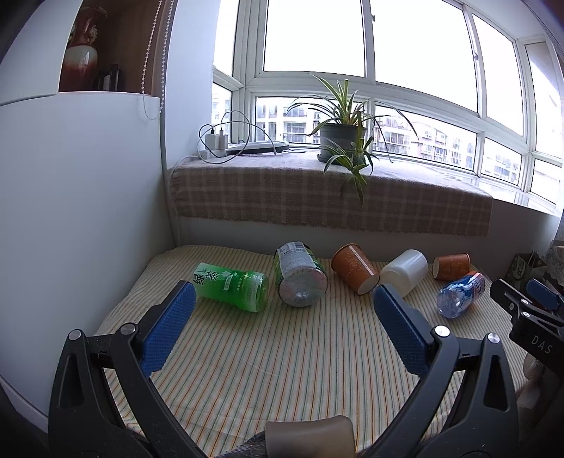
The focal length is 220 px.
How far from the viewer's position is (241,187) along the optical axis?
19.22 inches

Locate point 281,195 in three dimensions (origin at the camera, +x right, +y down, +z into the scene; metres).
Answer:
(-0.003, -0.062, 0.485)

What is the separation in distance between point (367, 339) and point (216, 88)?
3.441 ft

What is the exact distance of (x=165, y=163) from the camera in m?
0.493

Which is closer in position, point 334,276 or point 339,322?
point 339,322

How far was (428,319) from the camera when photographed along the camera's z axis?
29.4cm

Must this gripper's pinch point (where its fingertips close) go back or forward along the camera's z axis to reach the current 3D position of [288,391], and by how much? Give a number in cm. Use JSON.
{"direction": "forward", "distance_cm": 7.1}

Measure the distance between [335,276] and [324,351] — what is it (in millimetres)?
182

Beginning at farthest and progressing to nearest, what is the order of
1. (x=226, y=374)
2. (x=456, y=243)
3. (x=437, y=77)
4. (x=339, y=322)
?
1. (x=437, y=77)
2. (x=456, y=243)
3. (x=339, y=322)
4. (x=226, y=374)

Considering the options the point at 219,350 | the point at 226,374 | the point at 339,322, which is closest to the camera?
the point at 226,374

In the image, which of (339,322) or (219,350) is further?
(339,322)

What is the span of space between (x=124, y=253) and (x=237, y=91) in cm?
100.6

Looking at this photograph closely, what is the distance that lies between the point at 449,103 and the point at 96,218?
1.691 m

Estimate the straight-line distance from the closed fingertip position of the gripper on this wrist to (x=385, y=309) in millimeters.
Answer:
64

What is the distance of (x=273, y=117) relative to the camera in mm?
1138

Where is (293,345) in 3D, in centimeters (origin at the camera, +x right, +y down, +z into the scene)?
(1.5, 17.2, 27.0)

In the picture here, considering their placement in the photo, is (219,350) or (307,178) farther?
(307,178)

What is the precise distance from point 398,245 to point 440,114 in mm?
1078

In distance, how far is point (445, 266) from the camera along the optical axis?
369mm

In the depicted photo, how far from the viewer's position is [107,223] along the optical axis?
1.046 feet

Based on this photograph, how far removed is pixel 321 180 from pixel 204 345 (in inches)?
15.28

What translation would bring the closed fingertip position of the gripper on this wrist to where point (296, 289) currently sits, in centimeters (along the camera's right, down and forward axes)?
(2.1, 6.7, 19.5)

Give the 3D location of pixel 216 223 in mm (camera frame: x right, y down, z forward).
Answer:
(-168, 1, 534)

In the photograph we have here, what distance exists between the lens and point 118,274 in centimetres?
34.6

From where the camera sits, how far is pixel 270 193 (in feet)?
1.598

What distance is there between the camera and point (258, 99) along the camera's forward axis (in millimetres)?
1093

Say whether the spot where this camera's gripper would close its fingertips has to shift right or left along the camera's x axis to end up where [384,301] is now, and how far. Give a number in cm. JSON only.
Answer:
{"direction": "right", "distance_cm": 5.0}
